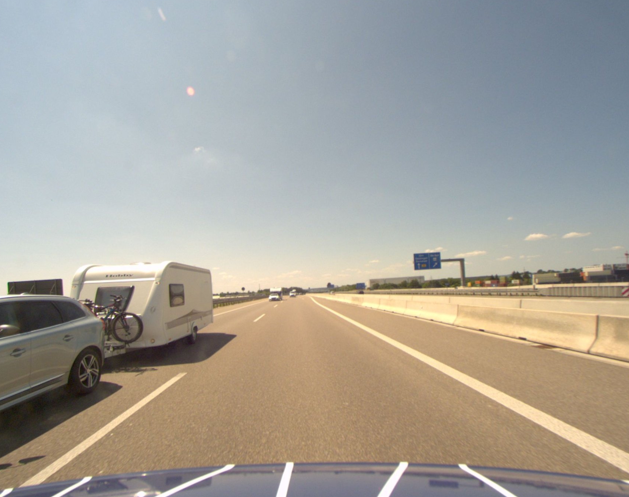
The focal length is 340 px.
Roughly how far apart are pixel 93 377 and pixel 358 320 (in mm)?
13920

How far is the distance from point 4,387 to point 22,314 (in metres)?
1.09

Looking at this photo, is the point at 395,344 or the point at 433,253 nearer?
the point at 395,344

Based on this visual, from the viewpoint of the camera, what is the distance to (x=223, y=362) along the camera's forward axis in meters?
7.81

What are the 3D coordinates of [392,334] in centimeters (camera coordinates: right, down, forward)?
(275, 310, 1200)

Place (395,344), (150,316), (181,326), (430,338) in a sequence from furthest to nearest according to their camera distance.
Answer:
(430,338)
(395,344)
(181,326)
(150,316)

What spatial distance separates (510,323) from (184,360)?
9191 millimetres

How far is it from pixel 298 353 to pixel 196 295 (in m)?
4.23

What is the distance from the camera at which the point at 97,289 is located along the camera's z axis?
7946 millimetres

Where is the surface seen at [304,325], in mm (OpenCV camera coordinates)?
(-530, 3719, 15912)

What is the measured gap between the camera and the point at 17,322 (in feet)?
13.3

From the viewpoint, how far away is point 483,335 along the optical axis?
11108 millimetres

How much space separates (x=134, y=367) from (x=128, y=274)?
2.39 metres

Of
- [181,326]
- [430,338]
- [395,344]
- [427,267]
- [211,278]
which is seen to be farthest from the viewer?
[427,267]

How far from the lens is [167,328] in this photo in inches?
312

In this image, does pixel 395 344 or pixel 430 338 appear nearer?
pixel 395 344

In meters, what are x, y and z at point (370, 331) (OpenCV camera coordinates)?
(2.12, 3.23, 12.95)

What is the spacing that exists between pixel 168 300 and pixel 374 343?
19.7ft

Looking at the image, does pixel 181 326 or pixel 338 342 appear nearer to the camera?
pixel 181 326

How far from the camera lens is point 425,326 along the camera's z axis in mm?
13980

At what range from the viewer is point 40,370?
13.2 feet

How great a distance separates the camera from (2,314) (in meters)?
3.93

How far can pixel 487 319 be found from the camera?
11111 millimetres
